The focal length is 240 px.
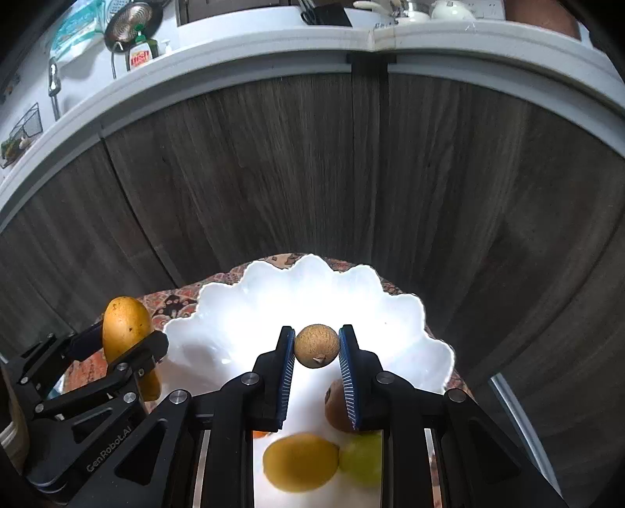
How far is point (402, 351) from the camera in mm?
216

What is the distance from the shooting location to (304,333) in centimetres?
11.2

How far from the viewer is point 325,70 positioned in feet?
0.90

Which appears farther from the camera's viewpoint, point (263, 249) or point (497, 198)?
point (263, 249)

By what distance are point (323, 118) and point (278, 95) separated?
8.3 cm

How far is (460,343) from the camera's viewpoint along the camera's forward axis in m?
0.32

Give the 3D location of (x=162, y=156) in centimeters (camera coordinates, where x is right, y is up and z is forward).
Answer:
(-22.9, 16.9, 27.9)

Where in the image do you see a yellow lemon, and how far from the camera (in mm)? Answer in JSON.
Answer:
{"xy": [300, 460], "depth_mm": 137}

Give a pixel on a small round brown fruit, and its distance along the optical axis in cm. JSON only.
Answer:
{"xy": [316, 345], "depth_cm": 10.7}

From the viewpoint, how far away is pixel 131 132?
9.06 inches

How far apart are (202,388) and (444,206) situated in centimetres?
36.7

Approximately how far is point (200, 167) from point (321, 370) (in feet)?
1.08

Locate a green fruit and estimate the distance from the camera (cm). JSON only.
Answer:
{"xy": [361, 457], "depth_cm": 13.6}

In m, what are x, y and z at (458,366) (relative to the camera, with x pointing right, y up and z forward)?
(0.242, -0.166, 0.333)

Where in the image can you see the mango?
(129, 344)

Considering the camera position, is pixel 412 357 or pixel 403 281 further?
pixel 403 281

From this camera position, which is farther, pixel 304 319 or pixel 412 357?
pixel 304 319

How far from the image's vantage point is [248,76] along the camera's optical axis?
247 millimetres

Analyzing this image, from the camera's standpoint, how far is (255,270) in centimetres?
26.7

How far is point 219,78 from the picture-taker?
23.5 cm

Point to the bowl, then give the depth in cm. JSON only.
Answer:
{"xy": [242, 312], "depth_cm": 26.3}

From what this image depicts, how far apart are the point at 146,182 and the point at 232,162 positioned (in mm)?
146
